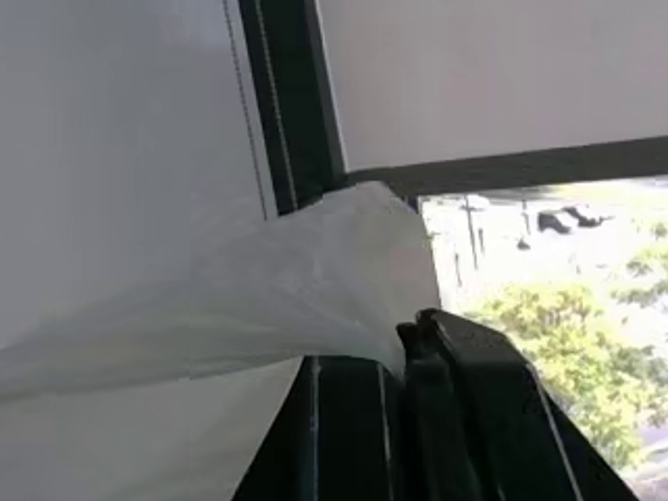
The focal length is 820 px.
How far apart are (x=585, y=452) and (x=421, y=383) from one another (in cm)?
1.6

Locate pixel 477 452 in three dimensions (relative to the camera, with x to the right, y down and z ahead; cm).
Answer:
(1.2, 1.7, 7.1)

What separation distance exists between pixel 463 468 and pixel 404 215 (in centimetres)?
5.4

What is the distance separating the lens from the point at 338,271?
0.333ft

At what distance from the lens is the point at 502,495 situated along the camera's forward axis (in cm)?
6.6

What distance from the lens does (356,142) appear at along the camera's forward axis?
2.644 feet

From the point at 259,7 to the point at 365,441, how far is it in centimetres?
73.1

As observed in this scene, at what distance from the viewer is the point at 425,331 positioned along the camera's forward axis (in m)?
0.089

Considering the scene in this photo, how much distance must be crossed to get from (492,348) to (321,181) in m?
0.722

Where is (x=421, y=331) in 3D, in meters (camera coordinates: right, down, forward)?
(0.009, 0.009, 0.090)

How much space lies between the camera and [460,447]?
0.073 metres

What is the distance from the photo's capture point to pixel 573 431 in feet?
0.241

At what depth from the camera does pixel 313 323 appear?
3.81 inches

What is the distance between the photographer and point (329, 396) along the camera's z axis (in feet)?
0.252

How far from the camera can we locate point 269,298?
4.03 inches

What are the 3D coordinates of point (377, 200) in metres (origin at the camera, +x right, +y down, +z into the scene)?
(0.006, -0.007, 0.119)
